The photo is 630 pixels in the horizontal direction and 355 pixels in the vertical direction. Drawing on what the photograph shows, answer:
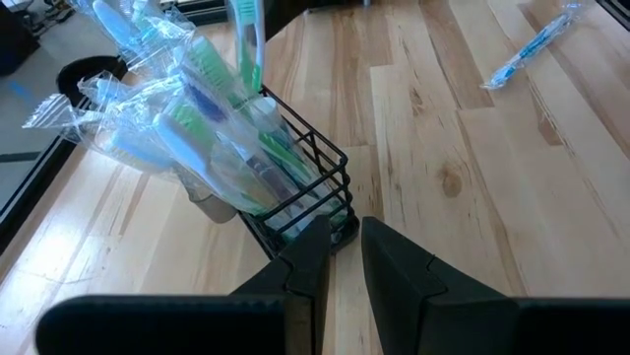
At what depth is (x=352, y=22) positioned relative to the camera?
53.5 centimetres

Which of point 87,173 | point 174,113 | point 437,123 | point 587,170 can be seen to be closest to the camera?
point 174,113

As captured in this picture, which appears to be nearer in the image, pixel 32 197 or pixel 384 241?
pixel 384 241

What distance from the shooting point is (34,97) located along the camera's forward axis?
2592 millimetres

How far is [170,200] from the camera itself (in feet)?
1.175

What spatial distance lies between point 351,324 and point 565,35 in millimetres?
458

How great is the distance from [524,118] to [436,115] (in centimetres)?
9.0

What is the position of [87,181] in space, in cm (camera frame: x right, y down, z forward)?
(-29.3, 0.2, 40.2)

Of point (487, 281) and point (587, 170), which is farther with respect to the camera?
point (587, 170)

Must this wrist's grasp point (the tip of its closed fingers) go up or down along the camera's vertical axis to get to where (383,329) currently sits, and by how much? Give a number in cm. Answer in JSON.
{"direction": "down", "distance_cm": 2.0}

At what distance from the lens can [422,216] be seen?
290 millimetres

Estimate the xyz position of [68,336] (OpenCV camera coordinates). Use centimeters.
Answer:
(-2.8, 1.8, 3.6)

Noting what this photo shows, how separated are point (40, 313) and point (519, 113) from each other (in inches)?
20.55

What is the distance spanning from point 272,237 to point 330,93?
26.5 centimetres

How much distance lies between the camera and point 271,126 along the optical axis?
258 millimetres

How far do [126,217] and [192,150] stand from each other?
28.4 centimetres

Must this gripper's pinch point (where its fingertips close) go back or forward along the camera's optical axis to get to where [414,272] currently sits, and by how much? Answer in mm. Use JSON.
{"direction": "back", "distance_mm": 43}

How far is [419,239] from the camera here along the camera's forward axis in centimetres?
27.7

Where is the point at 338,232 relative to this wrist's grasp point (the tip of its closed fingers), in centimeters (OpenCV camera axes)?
(0.8, 2.5, 16.5)

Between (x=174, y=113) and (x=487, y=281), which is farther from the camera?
(x=487, y=281)

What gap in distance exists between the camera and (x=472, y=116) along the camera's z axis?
355 millimetres

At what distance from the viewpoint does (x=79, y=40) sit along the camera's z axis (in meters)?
3.174

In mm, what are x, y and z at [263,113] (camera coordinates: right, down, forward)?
(-43, -53, 254)

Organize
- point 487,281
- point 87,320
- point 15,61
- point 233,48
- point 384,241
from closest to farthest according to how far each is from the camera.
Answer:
point 87,320, point 384,241, point 487,281, point 233,48, point 15,61

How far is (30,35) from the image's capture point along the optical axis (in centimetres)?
312.6

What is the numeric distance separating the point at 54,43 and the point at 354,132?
417.8 centimetres

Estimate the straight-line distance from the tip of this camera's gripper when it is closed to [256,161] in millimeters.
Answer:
94
